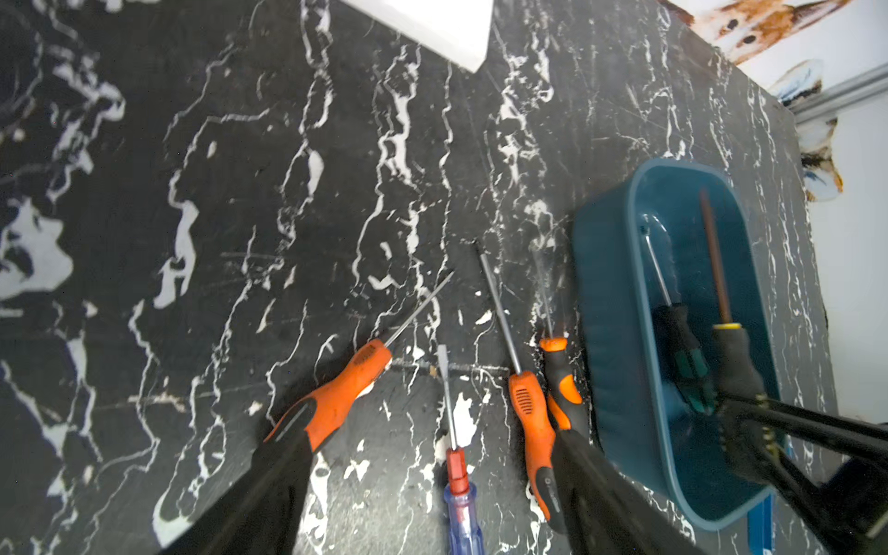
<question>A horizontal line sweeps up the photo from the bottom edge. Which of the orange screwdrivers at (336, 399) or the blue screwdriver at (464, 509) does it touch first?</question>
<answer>the blue screwdriver</answer>
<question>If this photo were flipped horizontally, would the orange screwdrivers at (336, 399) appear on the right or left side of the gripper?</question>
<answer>right</answer>
